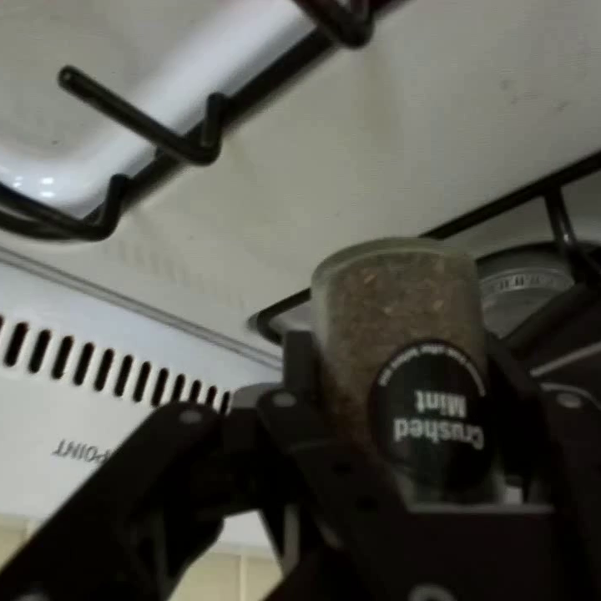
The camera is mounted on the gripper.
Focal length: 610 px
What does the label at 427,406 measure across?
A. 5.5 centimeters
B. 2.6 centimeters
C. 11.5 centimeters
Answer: B
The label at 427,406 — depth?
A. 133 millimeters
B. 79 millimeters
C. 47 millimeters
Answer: A
